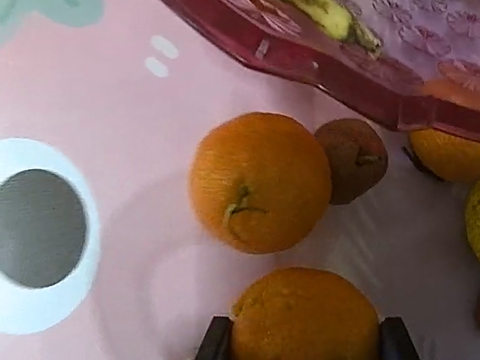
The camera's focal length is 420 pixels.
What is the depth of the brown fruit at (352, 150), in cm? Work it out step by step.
Actual span ≈ 2.8 cm
Edge pixels: (344, 118), (363, 194)
Span in pixels = √((363 - 344)² + (194 - 118)²) = 78 px
Depth = focal length × actual span / span in pixels = 420 × 2.8 / 78 = 15.1 cm
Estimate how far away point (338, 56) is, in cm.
9.7
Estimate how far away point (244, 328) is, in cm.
10.5
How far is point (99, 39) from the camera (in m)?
0.132
